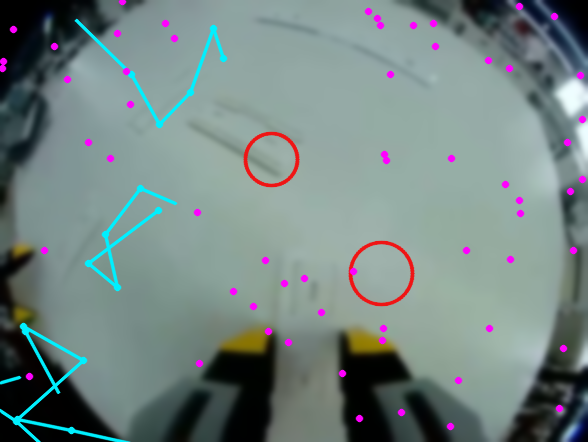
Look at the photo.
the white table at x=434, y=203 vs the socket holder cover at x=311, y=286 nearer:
The socket holder cover.
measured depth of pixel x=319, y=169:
0.157 meters.
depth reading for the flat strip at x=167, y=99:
0.177 meters.
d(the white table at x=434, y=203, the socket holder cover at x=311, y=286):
0.126 meters.
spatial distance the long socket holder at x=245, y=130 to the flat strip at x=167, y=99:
0.118 meters.
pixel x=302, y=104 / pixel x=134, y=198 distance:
0.171 meters.
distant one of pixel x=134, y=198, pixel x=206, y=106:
Pixel x=206, y=106.
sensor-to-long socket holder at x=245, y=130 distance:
0.164 meters.
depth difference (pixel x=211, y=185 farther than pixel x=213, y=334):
0.028 meters.
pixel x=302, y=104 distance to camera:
0.175 meters.
